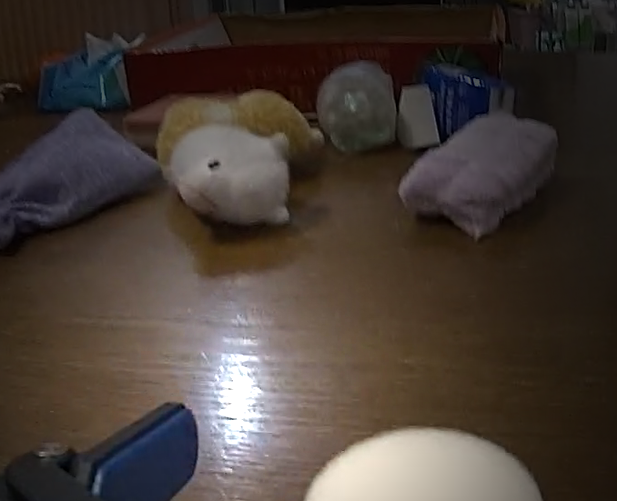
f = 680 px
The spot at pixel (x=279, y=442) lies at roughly 229 millimeters from the camera.
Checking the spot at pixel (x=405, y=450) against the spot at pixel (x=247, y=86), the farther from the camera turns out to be the spot at pixel (x=247, y=86).
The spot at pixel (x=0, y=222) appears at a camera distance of 386 millimeters.
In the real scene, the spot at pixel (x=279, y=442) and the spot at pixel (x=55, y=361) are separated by 118 millimeters, point to point.
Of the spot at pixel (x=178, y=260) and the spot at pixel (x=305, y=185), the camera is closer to the spot at pixel (x=178, y=260).
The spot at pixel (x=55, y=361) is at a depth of 284 millimeters.
